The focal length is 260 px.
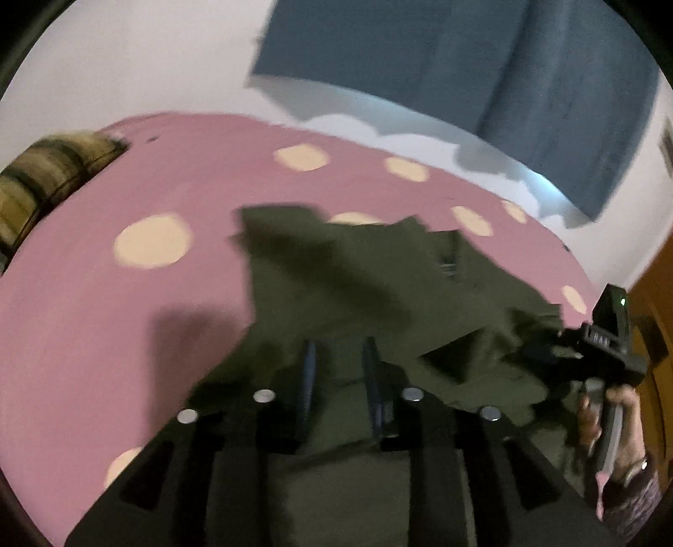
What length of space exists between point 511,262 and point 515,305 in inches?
6.24

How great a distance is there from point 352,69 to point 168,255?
2.058ft

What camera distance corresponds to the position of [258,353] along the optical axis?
201mm

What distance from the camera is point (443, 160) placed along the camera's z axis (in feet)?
2.549

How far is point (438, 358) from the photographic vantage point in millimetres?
230

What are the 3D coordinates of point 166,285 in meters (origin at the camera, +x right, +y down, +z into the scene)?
(-0.173, 0.004, 0.221)

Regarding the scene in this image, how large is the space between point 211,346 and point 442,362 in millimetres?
214

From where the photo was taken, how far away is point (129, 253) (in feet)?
0.746

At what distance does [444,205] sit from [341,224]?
0.930ft

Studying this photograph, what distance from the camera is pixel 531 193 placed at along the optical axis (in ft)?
2.648

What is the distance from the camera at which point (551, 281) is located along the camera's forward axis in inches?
18.34

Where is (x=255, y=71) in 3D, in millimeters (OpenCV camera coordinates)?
(-242, -624, 550)

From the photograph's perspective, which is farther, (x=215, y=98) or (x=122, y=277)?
(x=215, y=98)

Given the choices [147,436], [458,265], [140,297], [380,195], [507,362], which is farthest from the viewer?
[380,195]

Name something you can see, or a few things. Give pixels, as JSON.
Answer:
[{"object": "white wall", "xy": [125, 63]}, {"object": "striped cushion", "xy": [46, 177]}, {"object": "pink bedcover", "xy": [105, 319]}, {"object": "blue curtain", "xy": [483, 75]}]

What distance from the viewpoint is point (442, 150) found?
2.467 feet

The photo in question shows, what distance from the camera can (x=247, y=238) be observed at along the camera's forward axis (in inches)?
11.32
